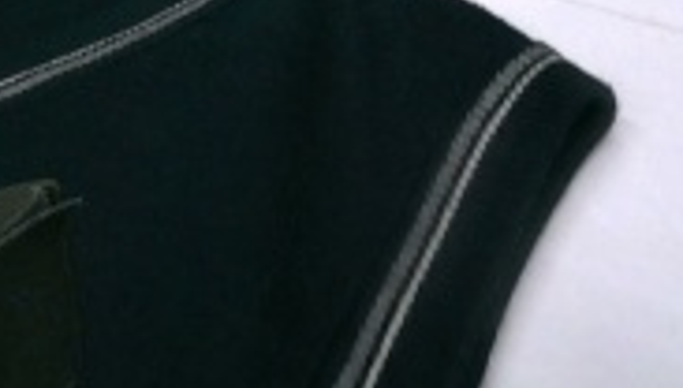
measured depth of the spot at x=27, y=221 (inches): 3.3
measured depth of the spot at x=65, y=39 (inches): 9.3
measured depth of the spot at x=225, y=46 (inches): 9.0
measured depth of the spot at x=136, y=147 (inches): 8.1
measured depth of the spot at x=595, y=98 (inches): 8.1
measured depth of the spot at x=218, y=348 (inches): 6.5
